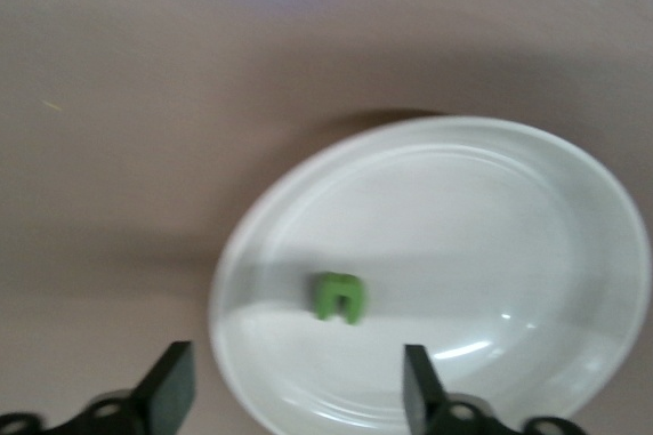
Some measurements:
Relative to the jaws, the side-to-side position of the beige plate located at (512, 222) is 94 mm to the right.
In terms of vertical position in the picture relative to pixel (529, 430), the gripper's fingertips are further up.
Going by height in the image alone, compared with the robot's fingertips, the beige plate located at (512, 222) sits higher.
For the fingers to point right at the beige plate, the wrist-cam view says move up.
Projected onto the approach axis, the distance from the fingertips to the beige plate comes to 42 mm.
